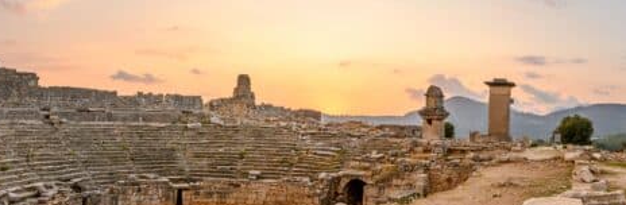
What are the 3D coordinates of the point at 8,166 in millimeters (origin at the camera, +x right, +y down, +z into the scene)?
(-9392, 1975, 20733)

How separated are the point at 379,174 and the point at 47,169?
11063mm

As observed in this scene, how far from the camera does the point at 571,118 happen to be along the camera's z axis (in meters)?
48.1

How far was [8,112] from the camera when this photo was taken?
26.7 metres

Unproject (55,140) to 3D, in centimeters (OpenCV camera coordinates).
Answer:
(-932, 139, 2448)

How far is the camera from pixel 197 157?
26627 mm

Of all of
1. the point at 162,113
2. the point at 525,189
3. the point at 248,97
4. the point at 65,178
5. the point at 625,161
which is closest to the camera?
the point at 525,189

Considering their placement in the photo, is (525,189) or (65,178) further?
(65,178)

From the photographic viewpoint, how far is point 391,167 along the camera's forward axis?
80.3 ft

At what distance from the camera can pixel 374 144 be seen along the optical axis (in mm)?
28105

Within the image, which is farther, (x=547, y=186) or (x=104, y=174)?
(x=104, y=174)

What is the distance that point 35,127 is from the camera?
24.9 meters

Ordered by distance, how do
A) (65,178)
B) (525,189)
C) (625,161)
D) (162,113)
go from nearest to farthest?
1. (525,189)
2. (65,178)
3. (625,161)
4. (162,113)

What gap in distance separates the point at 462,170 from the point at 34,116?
16.9m

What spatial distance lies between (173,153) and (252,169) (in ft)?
11.3

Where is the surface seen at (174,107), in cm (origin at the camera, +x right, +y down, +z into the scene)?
(-791, 28, 3894)

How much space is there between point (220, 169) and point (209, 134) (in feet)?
11.1

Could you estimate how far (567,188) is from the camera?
16805 mm

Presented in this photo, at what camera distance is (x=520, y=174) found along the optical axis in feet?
68.6

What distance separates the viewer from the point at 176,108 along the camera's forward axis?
3858 centimetres

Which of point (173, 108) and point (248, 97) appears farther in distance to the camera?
point (248, 97)

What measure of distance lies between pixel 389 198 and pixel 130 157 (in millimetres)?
9805

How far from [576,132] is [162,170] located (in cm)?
3053
